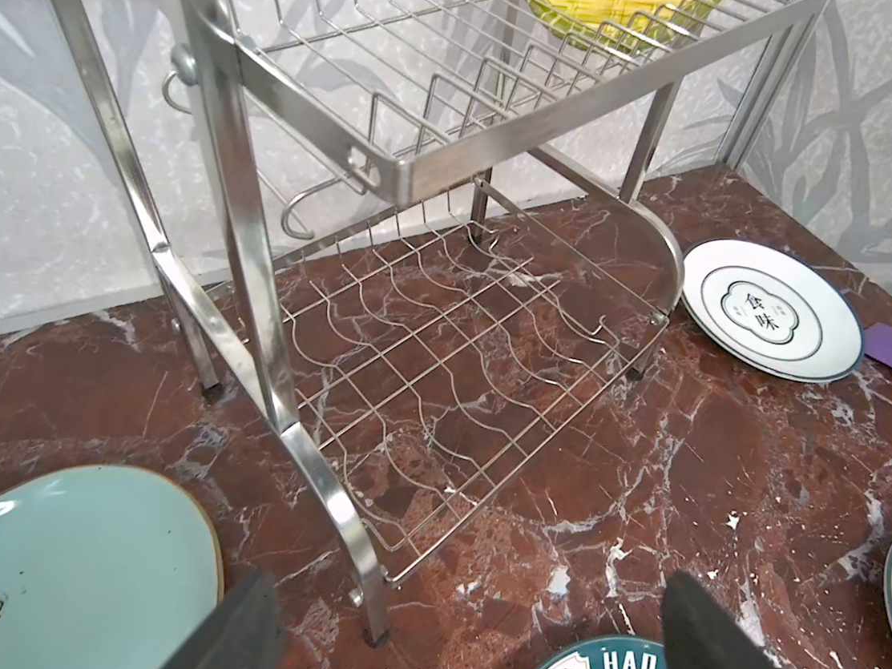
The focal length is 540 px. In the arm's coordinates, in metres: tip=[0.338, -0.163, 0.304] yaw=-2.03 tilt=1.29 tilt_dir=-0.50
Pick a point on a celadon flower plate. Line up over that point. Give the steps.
Celadon flower plate: at (2, 619)
Where the gripper would land: below the picture
Offset right in the picture ≈ -0.247 m
Offset up in the picture ≈ 0.084 m
Picture right, in the arm's axes = (cos(yaw), sin(yaw)) = (cos(-2.03), sin(-2.03)) = (-0.443, -0.896)
Picture up, in the arm's axes = (-sin(yaw), cos(yaw)) = (0.896, -0.443)
Move = offset right × picture right + offset up × picture up = -0.247 × (-0.443, -0.896) + 0.084 × (0.896, -0.443) = (0.185, 0.184) m
Goal = tip + move = (0.338, -0.163) + (0.185, 0.184) = (0.523, 0.021) m
Length of the move = √(0.185² + 0.184²) = 0.261 m
Already lined up (within 0.02 m)? 0.261 ≥ 0.02, so no
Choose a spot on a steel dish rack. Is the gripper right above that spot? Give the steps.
Steel dish rack: at (542, 123)
Where the gripper would land: below the picture
Offset right in the picture ≈ 0.017 m
Offset up in the picture ≈ 0.110 m
Picture right, in the arm's axes = (cos(yaw), sin(yaw)) = (cos(-2.03), sin(-2.03)) = (-0.443, -0.896)
Picture up, in the arm's axes = (-sin(yaw), cos(yaw)) = (0.896, -0.443)
Move = offset right × picture right + offset up × picture up = 0.017 × (-0.443, -0.896) + 0.110 × (0.896, -0.443) = (0.091, -0.064) m
Goal = tip + move = (0.338, -0.163) + (0.091, -0.064) = (0.429, -0.227) m
Length of the move = √(0.091² + (-0.064)²) = 0.111 m
Lined up (within 0.02 m)? 0.111 ≥ 0.02, so no
